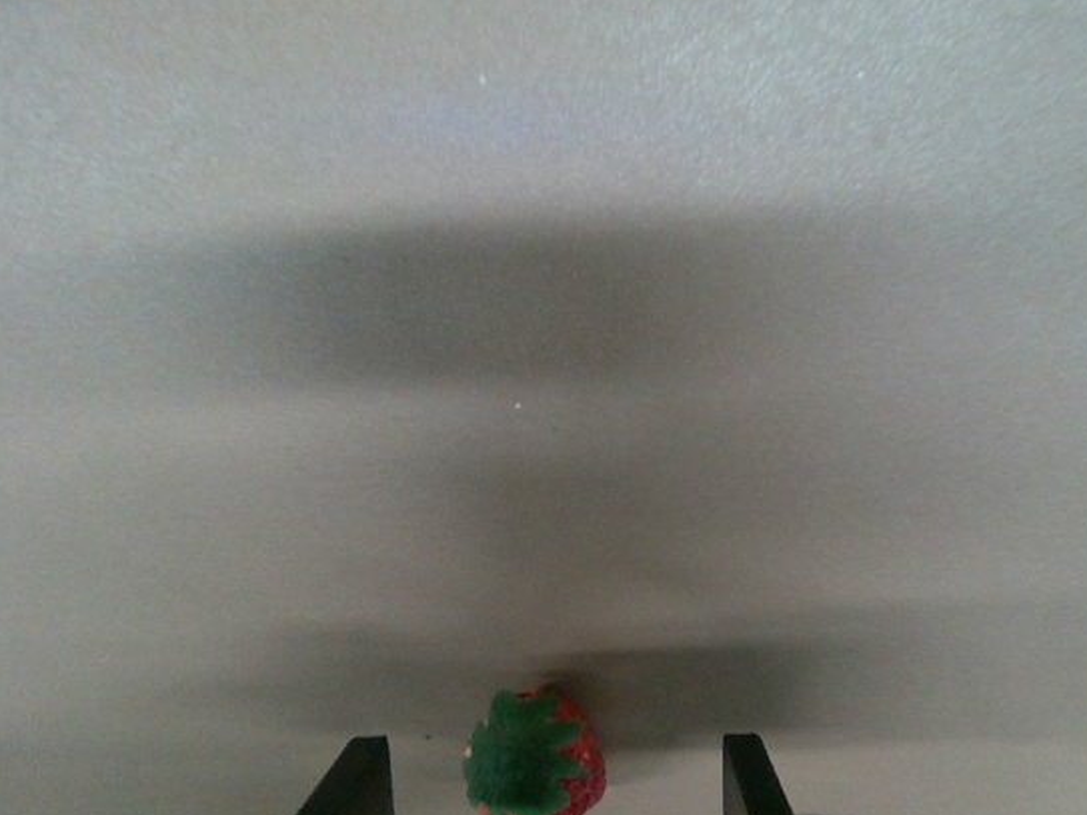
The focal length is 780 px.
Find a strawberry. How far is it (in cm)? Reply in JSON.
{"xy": [533, 759], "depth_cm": 17.0}
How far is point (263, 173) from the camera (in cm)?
14.7
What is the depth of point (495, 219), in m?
0.15
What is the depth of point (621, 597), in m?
0.17
